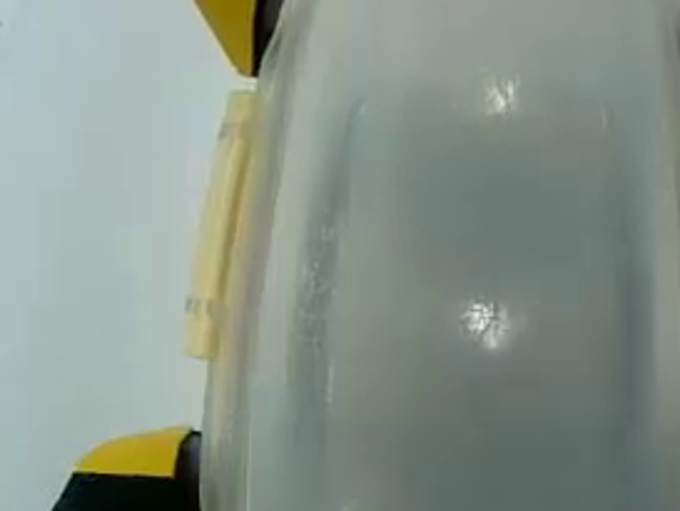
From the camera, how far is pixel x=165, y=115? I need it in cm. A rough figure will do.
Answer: 22 cm
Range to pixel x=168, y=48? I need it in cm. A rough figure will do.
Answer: 23 cm
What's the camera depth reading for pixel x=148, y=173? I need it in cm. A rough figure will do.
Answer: 22 cm
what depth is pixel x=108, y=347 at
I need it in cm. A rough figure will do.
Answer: 20 cm
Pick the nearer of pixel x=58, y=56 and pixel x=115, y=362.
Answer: Pixel x=115, y=362
